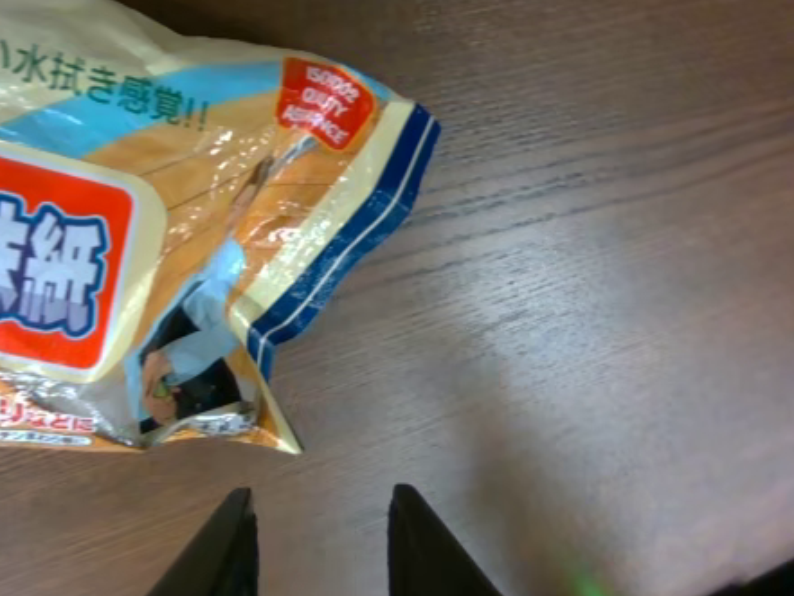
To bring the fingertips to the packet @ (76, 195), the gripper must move 5.1 cm to the left, 4.0 cm up and 4.8 cm forward.
